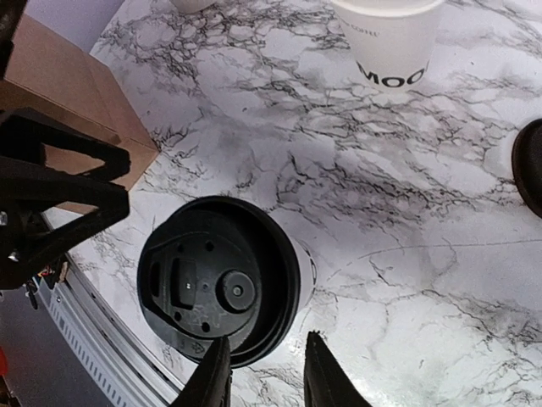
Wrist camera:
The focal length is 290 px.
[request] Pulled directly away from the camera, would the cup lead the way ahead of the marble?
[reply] no
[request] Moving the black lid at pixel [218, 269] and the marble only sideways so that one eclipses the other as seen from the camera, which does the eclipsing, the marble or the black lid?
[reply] the black lid
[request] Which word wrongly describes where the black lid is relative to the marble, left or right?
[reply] right
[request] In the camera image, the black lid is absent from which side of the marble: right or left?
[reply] right
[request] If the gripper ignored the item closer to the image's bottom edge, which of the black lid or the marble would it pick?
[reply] the marble
